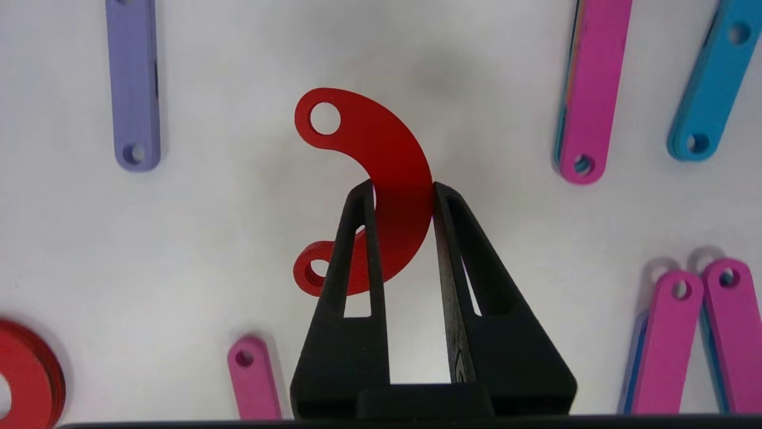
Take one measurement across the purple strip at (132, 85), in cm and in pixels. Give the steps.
True span ≈ 2.1 cm
Endpoints: (110, 86), (157, 84)
Apparent span = √((157 − 110)² + (86 − 84)²) = 47 px
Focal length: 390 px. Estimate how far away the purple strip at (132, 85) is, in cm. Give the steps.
Distance = focal length × true span / apparent span = 390 × 2.1 / 47 = 17.4 cm
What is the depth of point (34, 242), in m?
0.190
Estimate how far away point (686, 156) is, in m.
0.174
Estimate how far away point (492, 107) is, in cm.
18.1
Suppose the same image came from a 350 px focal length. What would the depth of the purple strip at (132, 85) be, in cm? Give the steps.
Distance = focal length × true span / apparent span = 350 × 2.1 / 47 = 15.6 cm
